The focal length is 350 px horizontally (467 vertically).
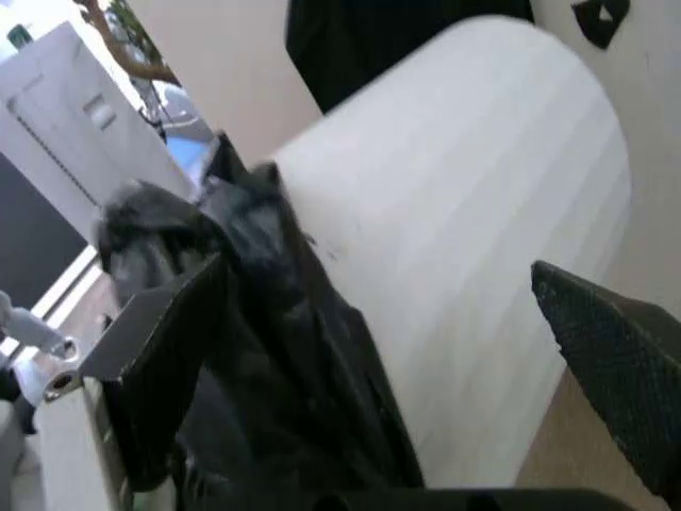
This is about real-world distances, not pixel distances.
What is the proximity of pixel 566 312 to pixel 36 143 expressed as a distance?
145.0cm

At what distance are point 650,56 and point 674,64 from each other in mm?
21

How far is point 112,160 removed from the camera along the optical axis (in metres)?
1.228

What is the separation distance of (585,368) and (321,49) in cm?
47.5

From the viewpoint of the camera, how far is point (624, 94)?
391 mm

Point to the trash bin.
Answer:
[309,362]

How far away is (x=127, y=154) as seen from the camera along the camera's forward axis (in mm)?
1259

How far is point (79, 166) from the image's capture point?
45.90 inches

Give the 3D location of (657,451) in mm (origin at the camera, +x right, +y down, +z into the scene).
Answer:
(69, 31, 73)

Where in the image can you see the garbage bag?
(255, 319)

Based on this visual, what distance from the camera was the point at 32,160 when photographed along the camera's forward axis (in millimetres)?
1119

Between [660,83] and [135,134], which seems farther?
[135,134]

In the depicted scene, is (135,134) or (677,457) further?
(135,134)

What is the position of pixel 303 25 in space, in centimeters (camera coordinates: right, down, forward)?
(-4.4, -24.1, 47.9)

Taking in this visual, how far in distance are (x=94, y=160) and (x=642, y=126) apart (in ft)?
4.737

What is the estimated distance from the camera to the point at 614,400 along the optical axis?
0.274 feet

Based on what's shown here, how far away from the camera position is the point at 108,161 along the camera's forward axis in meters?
1.220

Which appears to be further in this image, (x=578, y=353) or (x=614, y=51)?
(x=614, y=51)

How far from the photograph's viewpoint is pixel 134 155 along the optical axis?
50.15 inches
